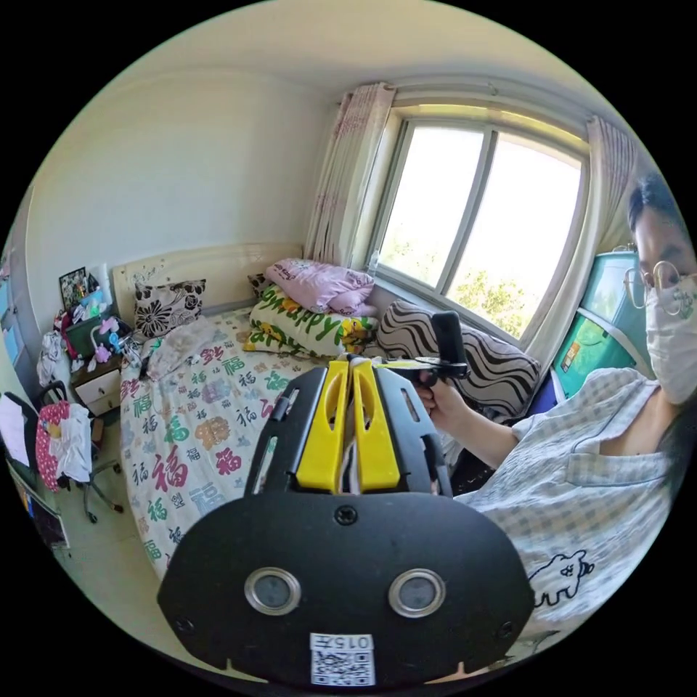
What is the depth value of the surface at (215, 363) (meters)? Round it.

About 1.4 m from the camera.

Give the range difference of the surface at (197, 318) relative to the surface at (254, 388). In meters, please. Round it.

Depth difference is 0.4 m.

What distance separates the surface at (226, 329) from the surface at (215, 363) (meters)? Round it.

roughly 0.5 m

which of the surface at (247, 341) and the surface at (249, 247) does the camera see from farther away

The surface at (249, 247) is more distant.

